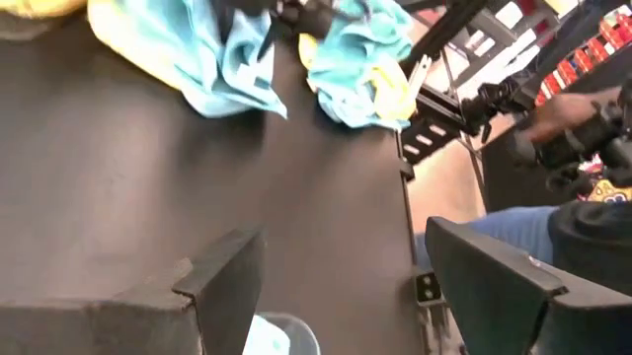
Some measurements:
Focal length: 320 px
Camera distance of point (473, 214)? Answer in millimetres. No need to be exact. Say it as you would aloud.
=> two thousand one hundred fifty-seven millimetres
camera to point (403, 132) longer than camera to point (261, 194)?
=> yes
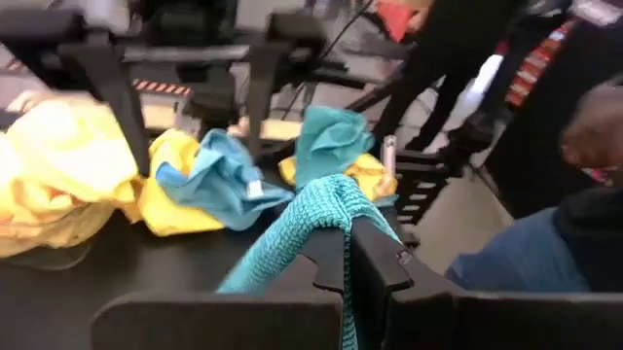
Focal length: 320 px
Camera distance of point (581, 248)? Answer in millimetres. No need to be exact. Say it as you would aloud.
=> six hundred forty-four millimetres
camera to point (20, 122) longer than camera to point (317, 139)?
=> no
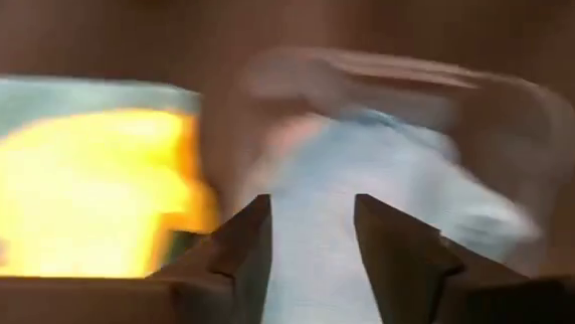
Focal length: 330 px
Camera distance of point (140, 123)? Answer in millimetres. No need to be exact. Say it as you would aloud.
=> two hundred fifty-seven millimetres
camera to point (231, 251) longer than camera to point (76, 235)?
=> no
